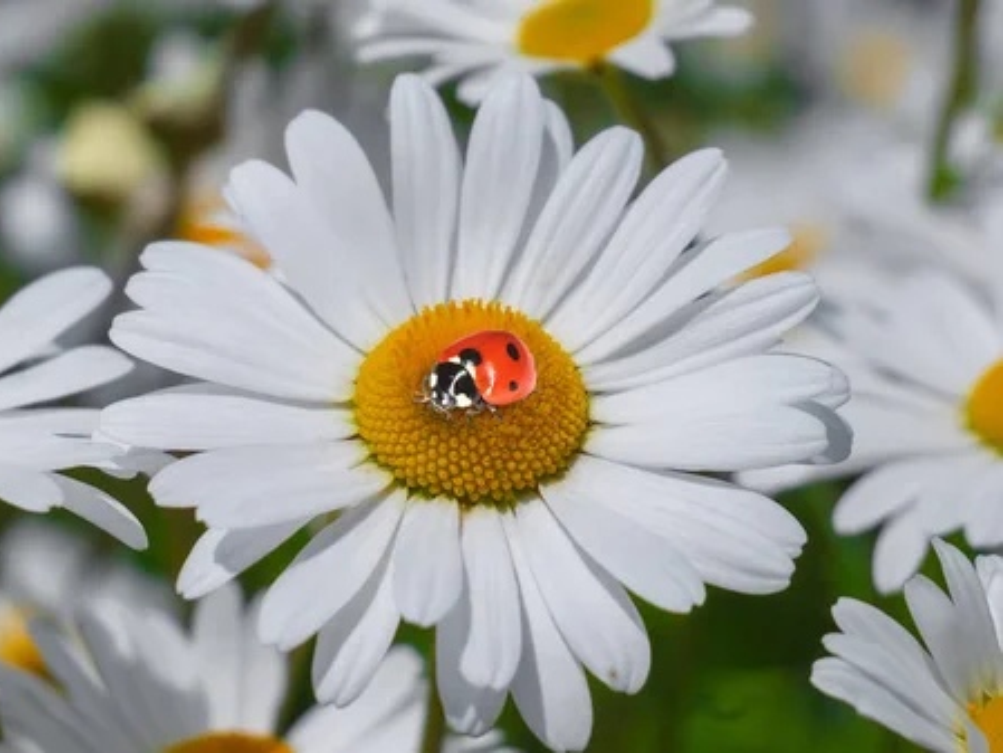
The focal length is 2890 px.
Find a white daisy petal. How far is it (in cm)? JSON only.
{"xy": [217, 423], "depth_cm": 18.1}
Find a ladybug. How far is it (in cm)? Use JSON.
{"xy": [481, 374], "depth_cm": 18.2}
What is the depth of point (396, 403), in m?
0.188
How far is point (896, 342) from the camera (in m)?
0.231
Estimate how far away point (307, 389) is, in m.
0.189
